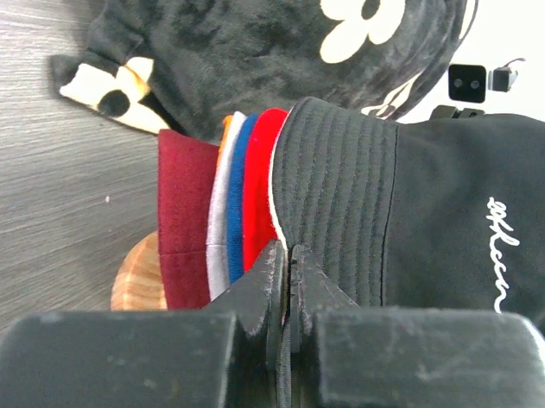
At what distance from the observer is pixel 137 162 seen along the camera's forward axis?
0.362 meters

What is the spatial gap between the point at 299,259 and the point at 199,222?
0.070m

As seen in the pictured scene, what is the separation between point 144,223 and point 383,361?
34.0 centimetres

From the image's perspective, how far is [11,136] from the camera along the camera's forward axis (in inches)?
11.20

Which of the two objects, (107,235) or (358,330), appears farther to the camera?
(107,235)

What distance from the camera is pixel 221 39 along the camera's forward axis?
1.058ft

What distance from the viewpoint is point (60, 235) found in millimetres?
289

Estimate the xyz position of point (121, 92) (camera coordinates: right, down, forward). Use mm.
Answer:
(-135, -100, 340)

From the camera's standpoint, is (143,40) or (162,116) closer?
(143,40)

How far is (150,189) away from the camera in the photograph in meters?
0.364

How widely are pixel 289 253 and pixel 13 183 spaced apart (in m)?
0.245

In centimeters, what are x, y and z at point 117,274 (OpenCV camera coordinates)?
(-12.7, 5.8, 31.2)

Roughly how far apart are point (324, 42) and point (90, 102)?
0.693 ft

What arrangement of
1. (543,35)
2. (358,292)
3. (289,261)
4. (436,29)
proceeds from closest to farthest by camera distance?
(289,261), (358,292), (436,29), (543,35)

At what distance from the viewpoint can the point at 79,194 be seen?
0.309 meters

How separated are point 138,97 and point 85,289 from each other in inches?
6.99

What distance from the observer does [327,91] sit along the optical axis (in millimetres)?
399

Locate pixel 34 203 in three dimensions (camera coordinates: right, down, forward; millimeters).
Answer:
(-176, -1, 282)

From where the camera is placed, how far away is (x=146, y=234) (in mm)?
345

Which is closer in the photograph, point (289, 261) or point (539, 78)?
point (289, 261)

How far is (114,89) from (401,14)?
0.923 ft

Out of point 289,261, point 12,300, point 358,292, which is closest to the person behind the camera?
point 289,261

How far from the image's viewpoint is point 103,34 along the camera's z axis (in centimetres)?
34.0
